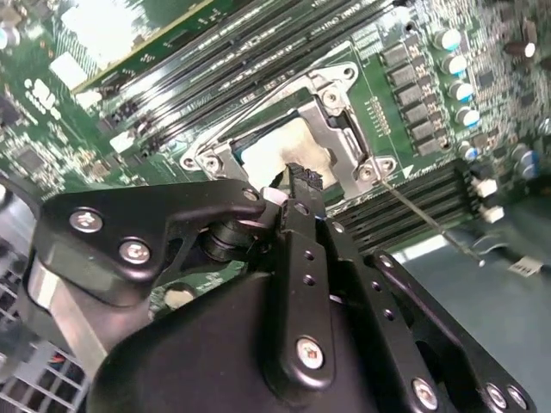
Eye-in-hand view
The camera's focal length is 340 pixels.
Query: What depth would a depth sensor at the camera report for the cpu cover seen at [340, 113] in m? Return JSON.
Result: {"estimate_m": 0.173}
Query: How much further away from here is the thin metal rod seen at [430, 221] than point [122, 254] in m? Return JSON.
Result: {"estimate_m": 0.142}
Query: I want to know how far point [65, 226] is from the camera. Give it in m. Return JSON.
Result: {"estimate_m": 0.064}
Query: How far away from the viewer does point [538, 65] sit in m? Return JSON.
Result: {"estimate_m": 0.163}
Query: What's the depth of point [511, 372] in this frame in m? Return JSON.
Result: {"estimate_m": 0.147}
